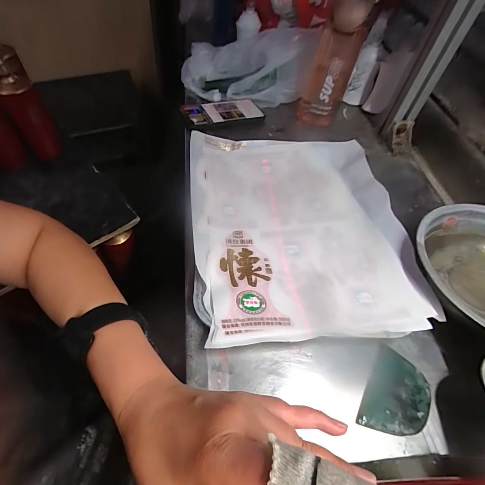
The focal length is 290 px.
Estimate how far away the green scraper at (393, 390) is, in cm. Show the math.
Opposite edges: (387, 345), (361, 426)
True size ≈ 8.6 cm
Apparent size = sqrt((387 - 361)^2 + (426 - 345)^2) = 85 px
Depth = focal length * true size / apparent size = 290 * 8.6 / 85 = 29.3 cm
